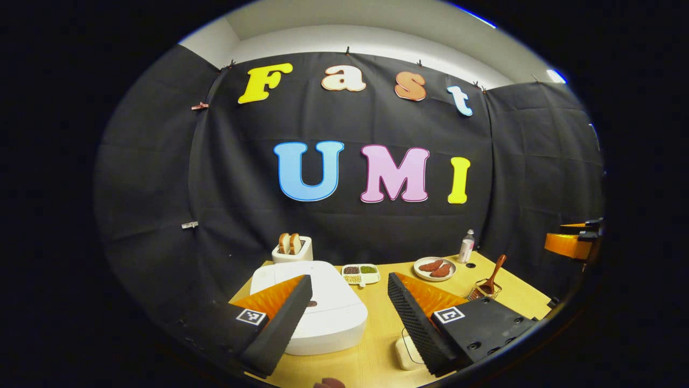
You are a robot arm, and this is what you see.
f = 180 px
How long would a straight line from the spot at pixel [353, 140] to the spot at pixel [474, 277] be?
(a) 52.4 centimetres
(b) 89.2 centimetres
b
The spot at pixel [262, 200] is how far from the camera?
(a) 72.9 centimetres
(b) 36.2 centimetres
a
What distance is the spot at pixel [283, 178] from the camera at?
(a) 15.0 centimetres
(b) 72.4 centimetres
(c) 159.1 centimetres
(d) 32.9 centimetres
b
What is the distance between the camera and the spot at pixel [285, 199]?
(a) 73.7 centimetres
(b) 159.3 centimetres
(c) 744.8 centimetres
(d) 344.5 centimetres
a
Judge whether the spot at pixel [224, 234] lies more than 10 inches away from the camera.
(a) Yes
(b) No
a
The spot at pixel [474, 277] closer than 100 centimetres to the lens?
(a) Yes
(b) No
a
